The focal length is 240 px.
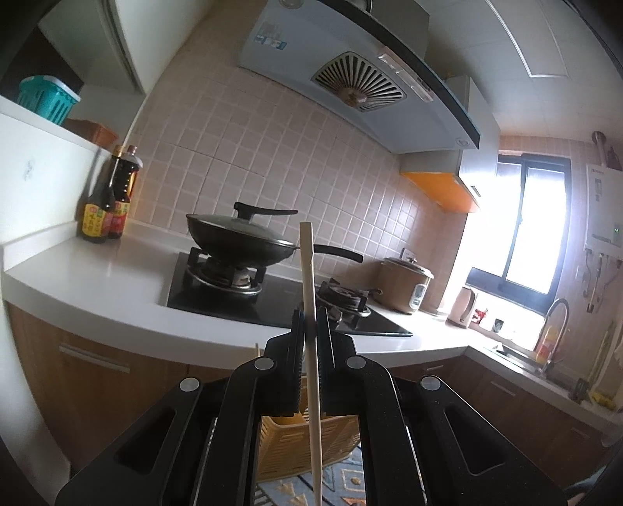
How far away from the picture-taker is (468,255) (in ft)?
4.581

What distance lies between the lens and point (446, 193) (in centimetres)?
116.9

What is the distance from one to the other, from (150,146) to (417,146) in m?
1.128

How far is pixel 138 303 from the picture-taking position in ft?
1.058

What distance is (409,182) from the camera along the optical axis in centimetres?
124.6

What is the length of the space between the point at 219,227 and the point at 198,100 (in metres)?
0.603

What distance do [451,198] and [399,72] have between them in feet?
3.078

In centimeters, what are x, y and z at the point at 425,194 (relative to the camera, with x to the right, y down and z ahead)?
(70.6, -39.7, 133.5)

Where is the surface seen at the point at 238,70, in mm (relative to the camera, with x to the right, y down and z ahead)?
(-294, -753, 706)

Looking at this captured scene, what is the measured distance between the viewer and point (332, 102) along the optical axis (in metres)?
0.880

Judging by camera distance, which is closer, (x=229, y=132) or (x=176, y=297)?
(x=176, y=297)

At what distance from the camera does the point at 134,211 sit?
2.244 feet

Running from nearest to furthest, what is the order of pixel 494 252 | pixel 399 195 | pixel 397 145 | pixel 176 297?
pixel 176 297 < pixel 397 145 < pixel 399 195 < pixel 494 252

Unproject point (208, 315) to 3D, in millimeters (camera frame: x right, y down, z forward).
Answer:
(-191, 106, 405)

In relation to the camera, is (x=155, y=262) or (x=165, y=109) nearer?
(x=155, y=262)

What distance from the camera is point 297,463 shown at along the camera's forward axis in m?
0.221

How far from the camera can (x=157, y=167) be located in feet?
2.256

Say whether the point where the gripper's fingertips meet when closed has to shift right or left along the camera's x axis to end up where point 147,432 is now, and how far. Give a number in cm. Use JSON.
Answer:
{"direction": "left", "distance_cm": 4.7}

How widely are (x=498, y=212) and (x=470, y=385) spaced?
51.12 inches

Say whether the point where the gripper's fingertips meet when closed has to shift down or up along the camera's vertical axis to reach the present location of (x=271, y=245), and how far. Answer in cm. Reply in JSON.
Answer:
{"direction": "up", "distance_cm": 6.4}

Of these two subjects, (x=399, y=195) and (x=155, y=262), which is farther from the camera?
(x=399, y=195)

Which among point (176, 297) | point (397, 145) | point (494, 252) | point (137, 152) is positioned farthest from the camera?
point (494, 252)

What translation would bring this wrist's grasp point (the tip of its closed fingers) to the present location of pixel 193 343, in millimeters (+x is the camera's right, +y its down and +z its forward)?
(-177, 94, 182)

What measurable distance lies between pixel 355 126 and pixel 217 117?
2.081 feet

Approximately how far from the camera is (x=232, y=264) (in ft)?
1.883

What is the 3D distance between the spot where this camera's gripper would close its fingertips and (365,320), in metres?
0.651

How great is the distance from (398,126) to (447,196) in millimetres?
565
